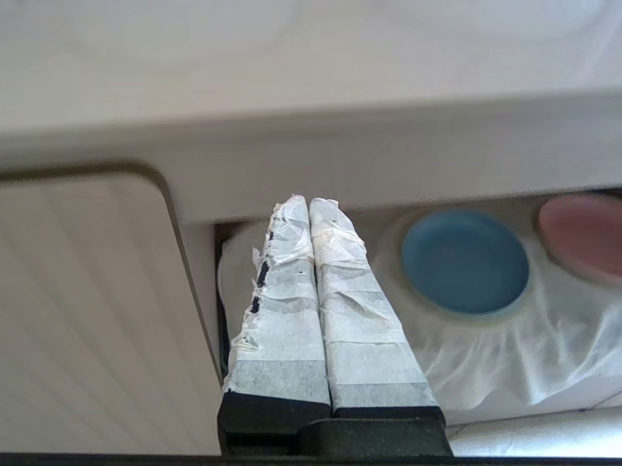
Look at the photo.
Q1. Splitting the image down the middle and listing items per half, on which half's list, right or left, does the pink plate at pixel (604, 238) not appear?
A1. left

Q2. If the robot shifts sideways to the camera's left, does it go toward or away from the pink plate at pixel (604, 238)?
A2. away from

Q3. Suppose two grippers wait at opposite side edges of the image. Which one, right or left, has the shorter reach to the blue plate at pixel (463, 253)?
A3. right

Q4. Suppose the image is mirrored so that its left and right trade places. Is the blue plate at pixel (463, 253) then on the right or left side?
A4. left

